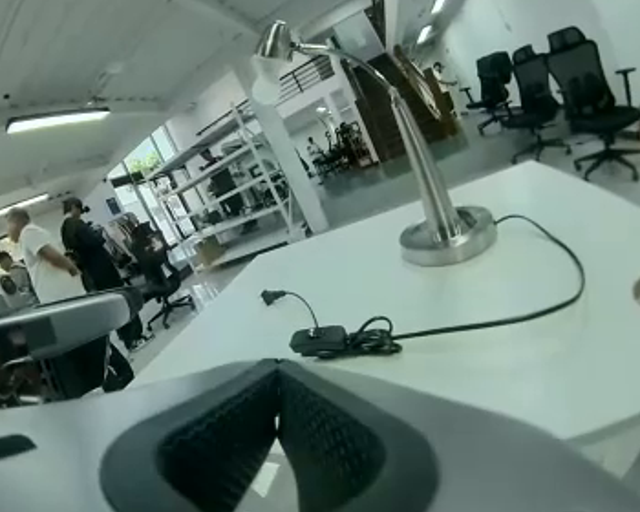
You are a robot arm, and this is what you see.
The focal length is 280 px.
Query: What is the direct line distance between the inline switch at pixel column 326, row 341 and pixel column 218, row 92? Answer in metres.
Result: About 5.113 m
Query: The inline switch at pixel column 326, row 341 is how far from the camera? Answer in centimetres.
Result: About 30.5 cm
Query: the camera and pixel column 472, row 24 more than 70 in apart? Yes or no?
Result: Yes
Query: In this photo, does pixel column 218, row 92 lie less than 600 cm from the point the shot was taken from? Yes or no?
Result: Yes
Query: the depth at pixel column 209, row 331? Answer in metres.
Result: About 0.510 m
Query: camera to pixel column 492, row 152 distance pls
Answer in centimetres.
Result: About 324.3 cm
